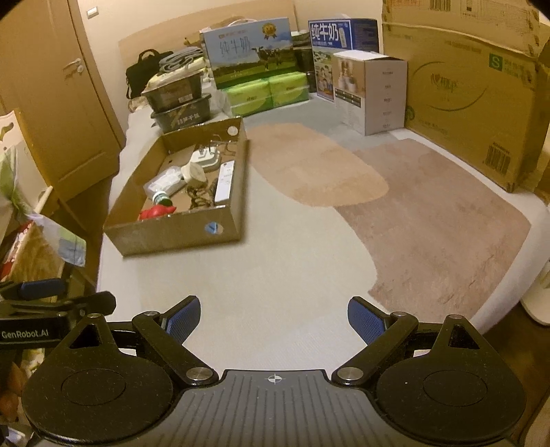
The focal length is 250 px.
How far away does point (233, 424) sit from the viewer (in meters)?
0.041

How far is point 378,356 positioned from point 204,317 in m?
0.258

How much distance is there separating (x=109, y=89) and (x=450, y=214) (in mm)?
2039

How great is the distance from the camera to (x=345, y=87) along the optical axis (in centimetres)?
50.7

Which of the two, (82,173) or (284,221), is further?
(82,173)

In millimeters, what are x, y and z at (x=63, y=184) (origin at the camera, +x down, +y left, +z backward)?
(-444, 1771, -1582)

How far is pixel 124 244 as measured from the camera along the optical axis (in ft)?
1.174

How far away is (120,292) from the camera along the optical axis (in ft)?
1.080

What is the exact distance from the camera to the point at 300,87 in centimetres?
71.1

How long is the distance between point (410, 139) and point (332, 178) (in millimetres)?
256

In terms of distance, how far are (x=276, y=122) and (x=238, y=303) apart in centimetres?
53.0

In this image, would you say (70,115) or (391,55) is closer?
(391,55)

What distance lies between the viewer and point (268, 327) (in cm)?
26.8

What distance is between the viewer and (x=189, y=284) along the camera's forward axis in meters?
0.323

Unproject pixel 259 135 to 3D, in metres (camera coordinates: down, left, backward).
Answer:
(-0.255, 0.038, -0.605)

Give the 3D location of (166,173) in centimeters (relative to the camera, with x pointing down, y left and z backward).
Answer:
(-13.1, 22.1, -48.4)

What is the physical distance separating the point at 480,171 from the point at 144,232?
24.80 inches

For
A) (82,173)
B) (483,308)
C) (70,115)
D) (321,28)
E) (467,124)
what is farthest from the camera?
(82,173)

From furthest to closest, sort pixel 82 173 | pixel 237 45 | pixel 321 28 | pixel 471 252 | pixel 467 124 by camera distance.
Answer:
pixel 82 173
pixel 237 45
pixel 321 28
pixel 467 124
pixel 471 252

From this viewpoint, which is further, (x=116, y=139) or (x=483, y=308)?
(x=116, y=139)

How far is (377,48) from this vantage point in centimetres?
50.9

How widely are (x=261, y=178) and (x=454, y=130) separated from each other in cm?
42.4

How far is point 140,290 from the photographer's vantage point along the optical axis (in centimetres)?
32.8
